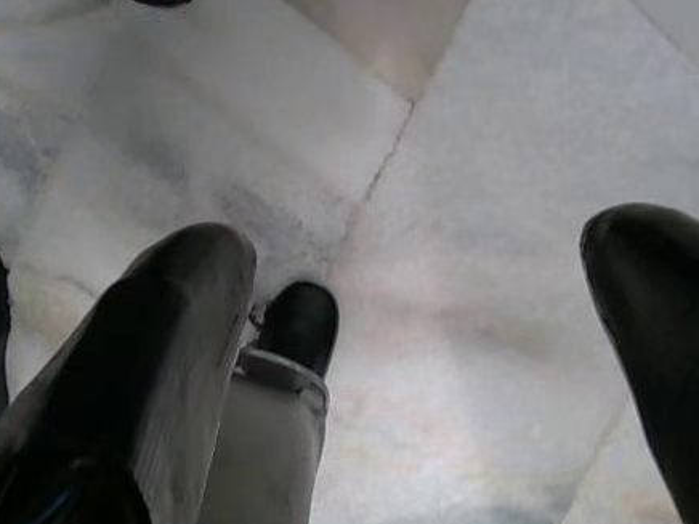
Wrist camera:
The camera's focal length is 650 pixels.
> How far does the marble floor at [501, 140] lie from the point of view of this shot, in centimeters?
59.8
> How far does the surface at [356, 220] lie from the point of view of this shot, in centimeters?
59.9
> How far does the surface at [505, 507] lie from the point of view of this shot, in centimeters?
64.4
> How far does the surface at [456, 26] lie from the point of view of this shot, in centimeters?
58.6
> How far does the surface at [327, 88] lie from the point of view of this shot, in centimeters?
58.4
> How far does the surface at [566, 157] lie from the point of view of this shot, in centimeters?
60.2
